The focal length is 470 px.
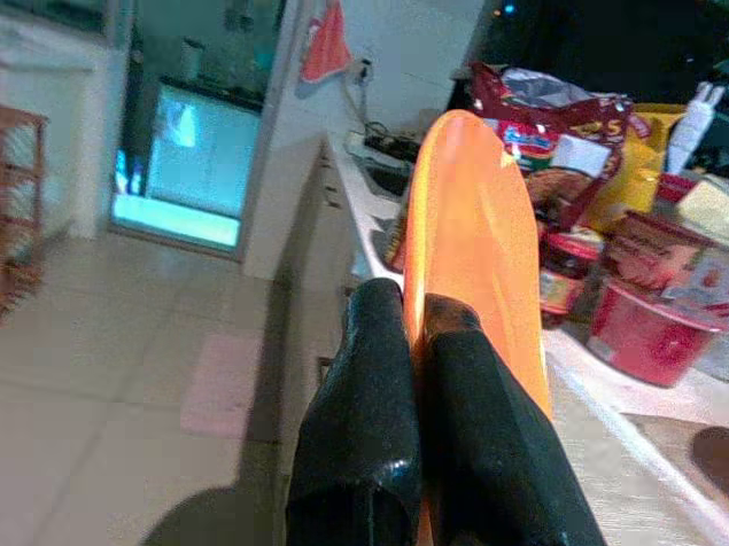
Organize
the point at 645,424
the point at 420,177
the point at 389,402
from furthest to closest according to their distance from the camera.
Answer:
the point at 645,424 → the point at 420,177 → the point at 389,402

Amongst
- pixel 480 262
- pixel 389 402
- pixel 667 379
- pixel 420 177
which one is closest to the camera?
pixel 389 402

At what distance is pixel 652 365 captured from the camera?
19.51 inches

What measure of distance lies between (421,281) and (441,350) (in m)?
0.020

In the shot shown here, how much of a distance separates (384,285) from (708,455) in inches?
17.55

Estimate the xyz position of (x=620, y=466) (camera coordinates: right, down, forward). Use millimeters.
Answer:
(187, 141, 334)

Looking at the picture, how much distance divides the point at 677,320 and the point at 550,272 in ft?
0.447

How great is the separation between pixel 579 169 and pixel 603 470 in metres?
0.344

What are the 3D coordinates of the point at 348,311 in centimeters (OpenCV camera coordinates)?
(-0.3, 0.7, 8.8)

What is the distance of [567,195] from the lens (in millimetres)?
551

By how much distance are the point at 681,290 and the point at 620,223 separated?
104mm

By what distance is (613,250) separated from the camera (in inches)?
22.39

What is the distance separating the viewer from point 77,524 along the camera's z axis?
0.918m

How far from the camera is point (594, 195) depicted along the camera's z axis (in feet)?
1.803

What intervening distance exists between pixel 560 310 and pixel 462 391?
1.770 ft

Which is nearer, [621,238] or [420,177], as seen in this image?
[420,177]

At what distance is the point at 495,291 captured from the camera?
0.187 meters

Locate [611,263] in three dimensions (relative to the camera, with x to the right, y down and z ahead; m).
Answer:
(0.305, -0.012, 0.569)

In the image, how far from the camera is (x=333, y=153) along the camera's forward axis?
131.1 centimetres

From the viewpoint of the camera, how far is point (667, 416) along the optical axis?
0.444 m

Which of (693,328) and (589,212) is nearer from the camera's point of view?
(693,328)

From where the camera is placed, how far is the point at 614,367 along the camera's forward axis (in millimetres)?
515

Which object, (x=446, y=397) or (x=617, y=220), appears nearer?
(x=446, y=397)
